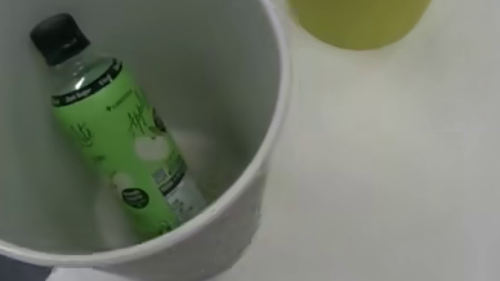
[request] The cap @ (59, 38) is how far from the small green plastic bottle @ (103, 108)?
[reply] 2.0 in.
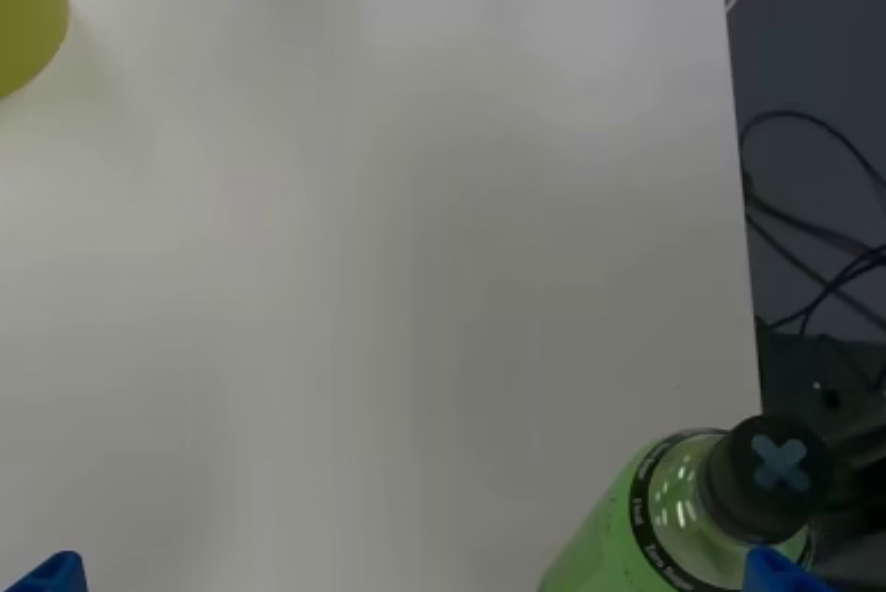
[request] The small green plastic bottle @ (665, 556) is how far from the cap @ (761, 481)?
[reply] 1.8 in.
